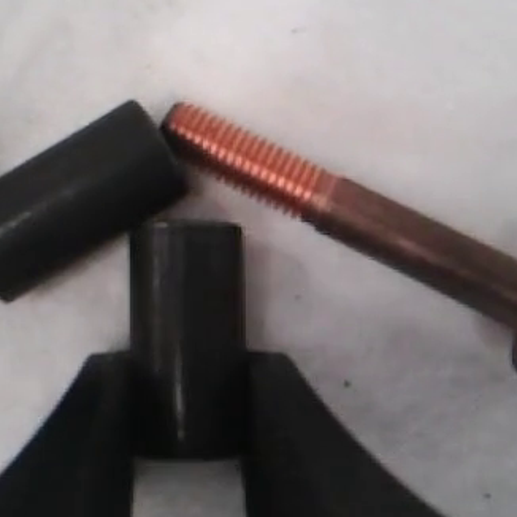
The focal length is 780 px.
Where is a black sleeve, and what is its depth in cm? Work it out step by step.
Position in the image: (186, 284)
Edge pixels: (187, 221), (187, 459)
Size in the image = 459 − 221 = 238 px
True size ≈ 3.2 cm
Distance = focal length × true size ÷ size in the image = 780 × 3.2 ÷ 238 = 10.5 cm
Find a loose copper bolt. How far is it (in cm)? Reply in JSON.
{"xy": [398, 245], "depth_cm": 11.0}
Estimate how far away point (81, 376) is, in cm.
10.7
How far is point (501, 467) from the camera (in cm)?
11.4
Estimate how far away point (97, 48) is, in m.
0.125
